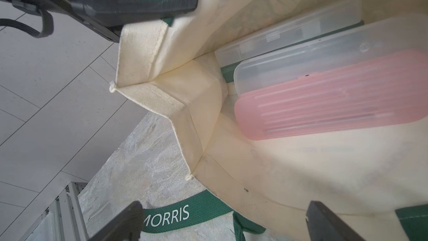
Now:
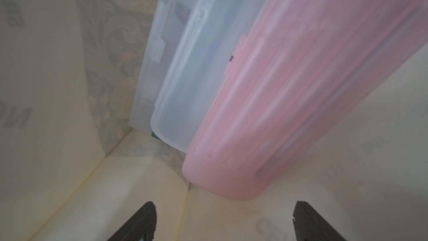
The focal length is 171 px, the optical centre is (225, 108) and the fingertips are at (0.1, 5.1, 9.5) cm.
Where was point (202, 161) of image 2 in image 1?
[252, 104]
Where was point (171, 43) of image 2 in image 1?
[280, 41]
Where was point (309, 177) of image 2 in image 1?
[287, 148]
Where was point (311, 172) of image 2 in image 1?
[289, 147]
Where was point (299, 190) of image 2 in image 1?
[278, 151]
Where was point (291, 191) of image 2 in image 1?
[273, 149]
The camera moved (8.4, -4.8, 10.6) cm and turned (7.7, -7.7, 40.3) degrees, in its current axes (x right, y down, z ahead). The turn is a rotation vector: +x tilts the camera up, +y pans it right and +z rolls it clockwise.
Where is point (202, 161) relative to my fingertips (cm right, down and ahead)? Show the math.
Match in image 1: (252, 104)
Lens distortion: small
Corrected for the turn = (252, 104) rotated by (-7.7, 7.7, -40.3) degrees = (273, 100)
Parallax in x = 273 - 202 = 71 px
Pixels from centre = 273 - 225 = 48 px
Depth = (focal length * move right - pixels from centre * move ahead) / parallax = (171 * 8.4 - 48 * 10.6) / 71 = (1436.4 - 508.8) / 71 = 927.6 / 71 = 13.1 cm
Right of the camera ≈ -1.7 cm
Down from the camera ≈ 3.7 cm
From the fingertips = (right, down, depth) - fingertips = (-1.7, 3.7, 13.1) - (0.1, 5.1, 9.5) = (-1.8, -1.4, 3.6) cm
Between the fingers? no
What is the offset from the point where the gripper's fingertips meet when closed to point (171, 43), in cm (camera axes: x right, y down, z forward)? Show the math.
Match in image 1: (280, 41)
Lens distortion: small
Corrected for the turn = (280, 41) rotated by (-7.7, 7.7, -40.3) degrees = (252, 37)
Parallax in x = 252 - 171 = 81 px
Pixels from centre = 252 - 225 = 27 px
Depth = (focal length * move right - pixels from centre * move ahead) / parallax = (171 * 8.4 - 27 * 10.6) / 81 = (1436.4 - 286.2) / 81 = 1150.2 / 81 = 14.2 cm
Right of the camera ≈ -4.5 cm
Down from the camera ≈ -5.1 cm
From the fingertips = (right, down, depth) - fingertips = (-4.5, -5.1, 14.2) - (0.1, 5.1, 9.5) = (-4.6, -10.2, 4.7) cm
Between the fingers? no
